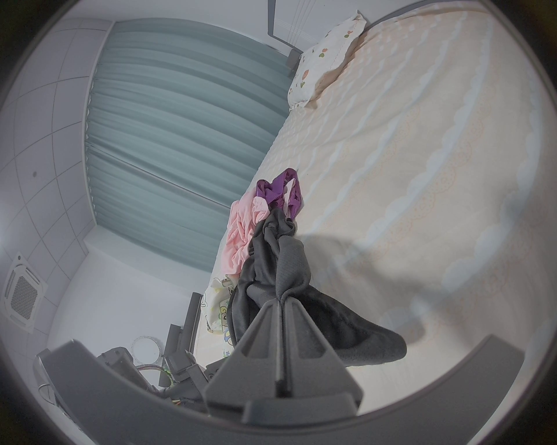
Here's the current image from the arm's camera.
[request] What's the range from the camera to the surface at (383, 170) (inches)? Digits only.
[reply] 5.4
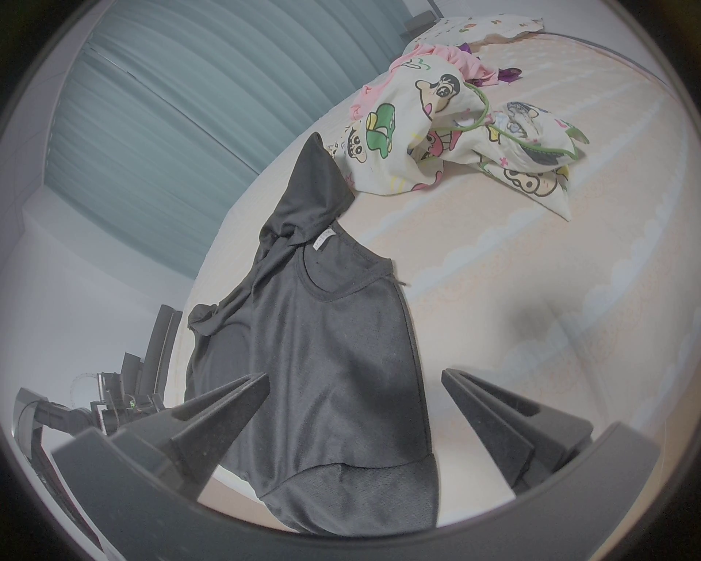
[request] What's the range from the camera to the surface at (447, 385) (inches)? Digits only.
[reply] 3.4
